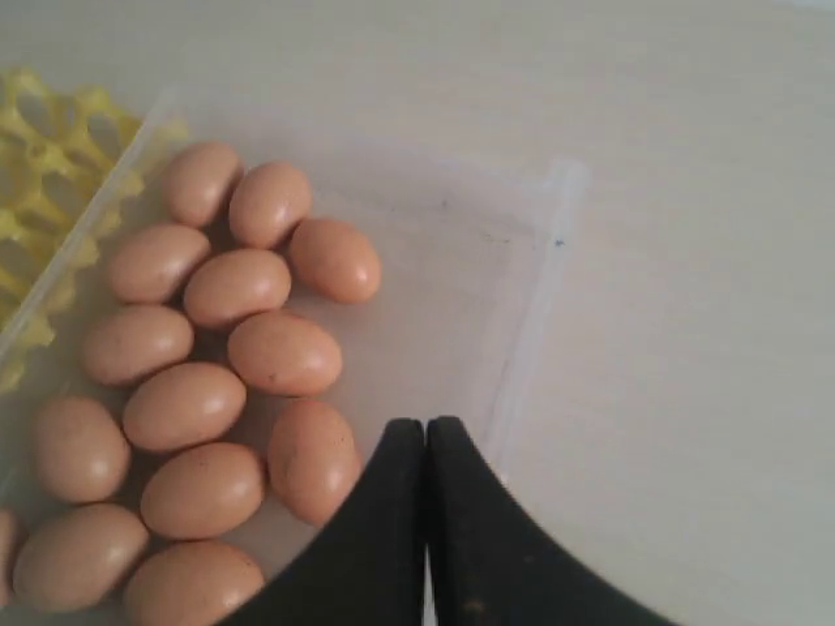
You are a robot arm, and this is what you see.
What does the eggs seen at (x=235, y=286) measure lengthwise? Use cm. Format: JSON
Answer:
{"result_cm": 5.7}
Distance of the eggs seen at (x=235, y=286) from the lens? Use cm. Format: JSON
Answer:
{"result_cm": 33.4}
